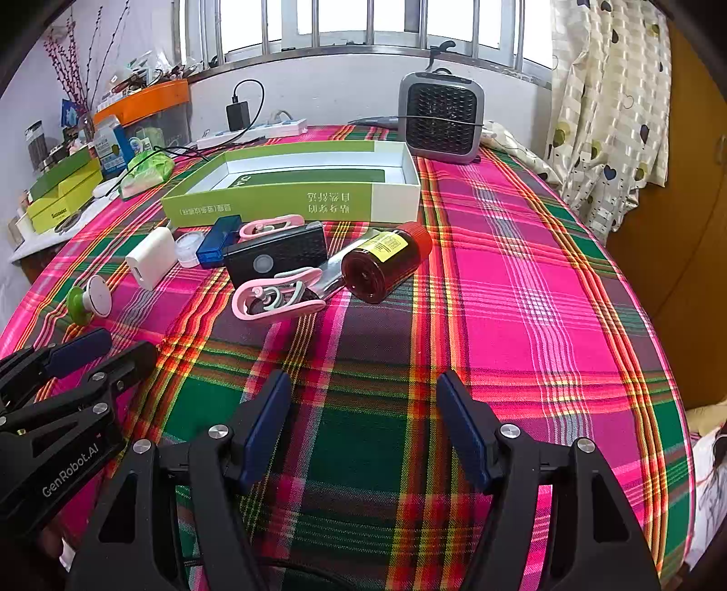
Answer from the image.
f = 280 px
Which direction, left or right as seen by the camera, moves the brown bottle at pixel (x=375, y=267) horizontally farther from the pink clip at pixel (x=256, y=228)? Right.
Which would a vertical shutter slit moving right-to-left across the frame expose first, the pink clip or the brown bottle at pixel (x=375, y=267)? The brown bottle.
